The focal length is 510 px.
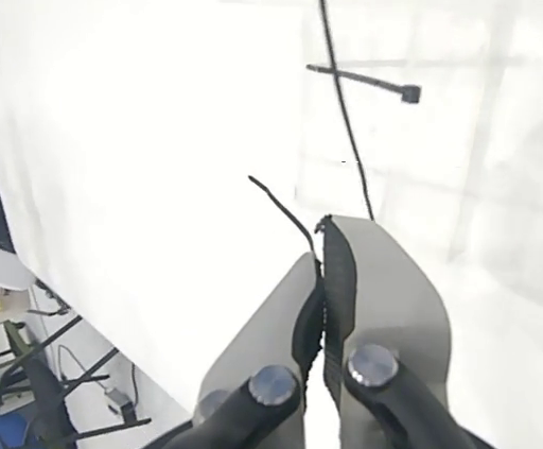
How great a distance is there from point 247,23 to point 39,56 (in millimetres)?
309

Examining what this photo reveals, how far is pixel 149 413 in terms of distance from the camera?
2.798 m

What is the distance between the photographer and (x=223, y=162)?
284 millimetres

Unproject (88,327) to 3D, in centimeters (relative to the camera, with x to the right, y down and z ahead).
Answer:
(-111.4, 66.4, 315.2)

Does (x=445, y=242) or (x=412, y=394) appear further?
(x=445, y=242)

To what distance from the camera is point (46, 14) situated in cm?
43.7

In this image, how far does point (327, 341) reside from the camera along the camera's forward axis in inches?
4.26

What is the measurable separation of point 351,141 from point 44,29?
0.358 meters

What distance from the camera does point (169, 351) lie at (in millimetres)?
409

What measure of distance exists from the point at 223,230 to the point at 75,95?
218 mm

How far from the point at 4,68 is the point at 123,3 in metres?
0.304

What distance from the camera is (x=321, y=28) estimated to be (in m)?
0.205

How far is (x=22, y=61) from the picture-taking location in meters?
0.516

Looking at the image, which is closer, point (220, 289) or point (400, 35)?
point (400, 35)

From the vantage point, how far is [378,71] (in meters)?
0.188

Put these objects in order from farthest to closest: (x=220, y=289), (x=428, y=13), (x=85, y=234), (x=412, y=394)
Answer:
(x=85, y=234) → (x=220, y=289) → (x=428, y=13) → (x=412, y=394)

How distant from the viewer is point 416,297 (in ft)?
0.314

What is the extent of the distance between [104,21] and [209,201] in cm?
15.5

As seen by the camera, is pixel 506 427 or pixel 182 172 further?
pixel 182 172

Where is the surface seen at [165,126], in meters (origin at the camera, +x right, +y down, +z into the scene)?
(-0.063, -0.062, 0.327)

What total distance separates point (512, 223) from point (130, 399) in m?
3.162

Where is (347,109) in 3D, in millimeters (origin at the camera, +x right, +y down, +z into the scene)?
(35, -48, 203)

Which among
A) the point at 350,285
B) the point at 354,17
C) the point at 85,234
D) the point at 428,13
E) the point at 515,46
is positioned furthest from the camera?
the point at 85,234
